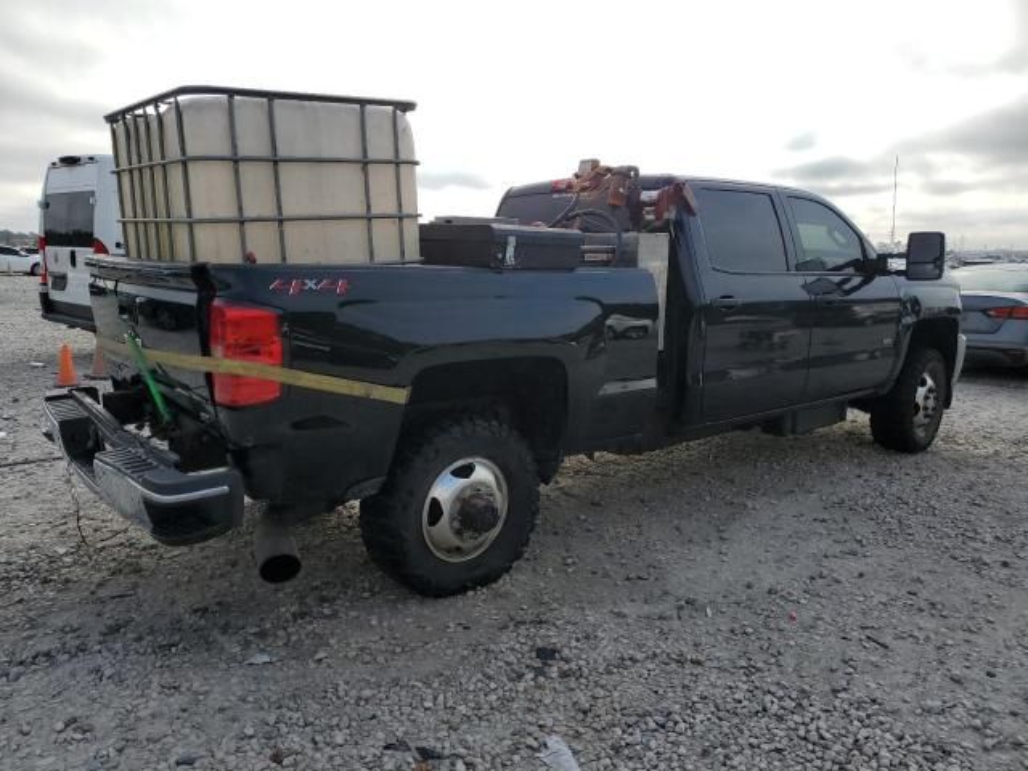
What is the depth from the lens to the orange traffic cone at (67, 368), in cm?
478.1
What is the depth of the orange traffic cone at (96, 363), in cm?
452.0
